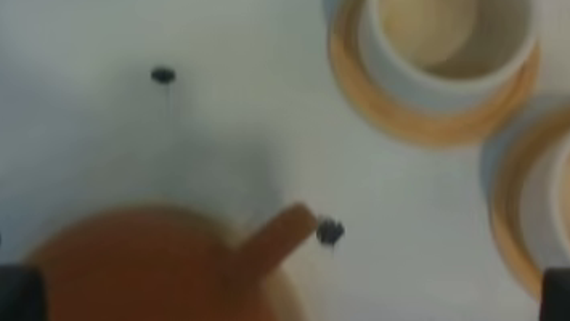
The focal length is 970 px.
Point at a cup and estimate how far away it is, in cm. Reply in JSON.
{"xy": [450, 7], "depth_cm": 34.3}
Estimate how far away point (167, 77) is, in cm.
34.2
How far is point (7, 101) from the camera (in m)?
0.339
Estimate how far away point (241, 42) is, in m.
0.346
